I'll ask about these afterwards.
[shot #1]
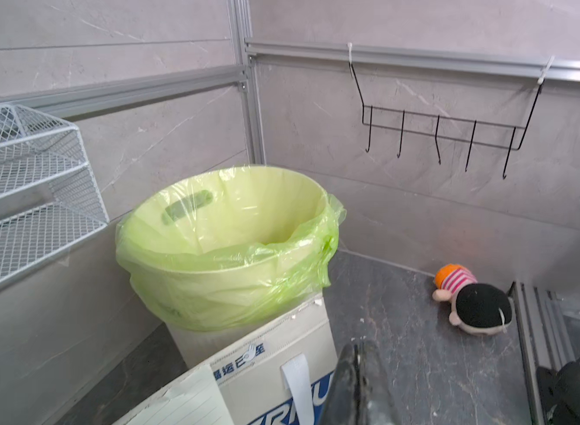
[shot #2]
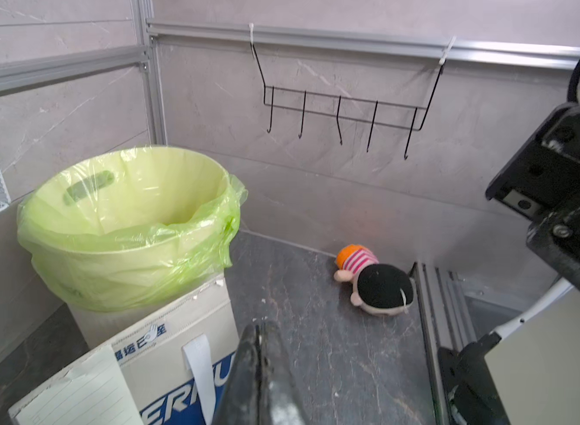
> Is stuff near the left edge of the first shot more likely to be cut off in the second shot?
Yes
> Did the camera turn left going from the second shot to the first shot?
Yes
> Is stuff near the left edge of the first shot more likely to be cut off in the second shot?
Yes
